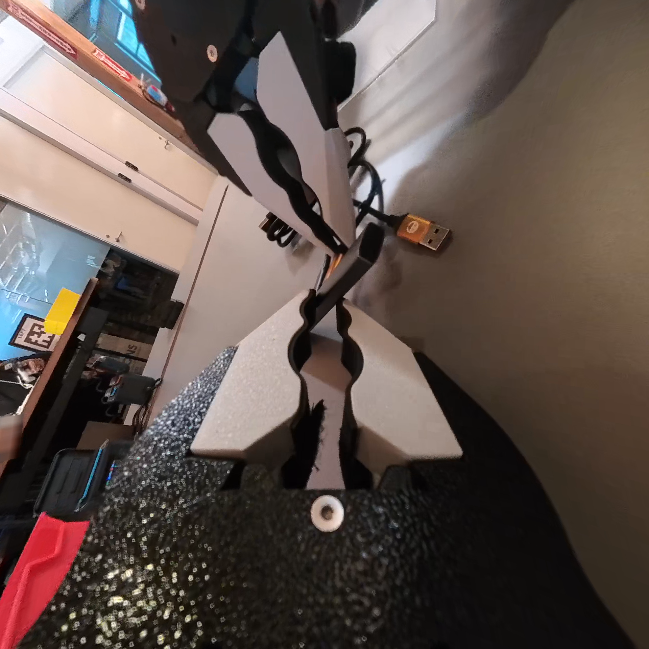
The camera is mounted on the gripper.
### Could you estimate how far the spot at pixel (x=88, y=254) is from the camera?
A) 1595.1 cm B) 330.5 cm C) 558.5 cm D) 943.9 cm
B

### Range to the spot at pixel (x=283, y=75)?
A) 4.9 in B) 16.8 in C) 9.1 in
A

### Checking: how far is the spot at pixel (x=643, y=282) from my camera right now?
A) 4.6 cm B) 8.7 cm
B

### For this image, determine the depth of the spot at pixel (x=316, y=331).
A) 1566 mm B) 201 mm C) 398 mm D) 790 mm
B

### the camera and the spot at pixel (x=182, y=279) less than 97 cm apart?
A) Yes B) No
A

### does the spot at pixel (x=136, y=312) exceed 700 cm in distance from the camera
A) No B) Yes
A

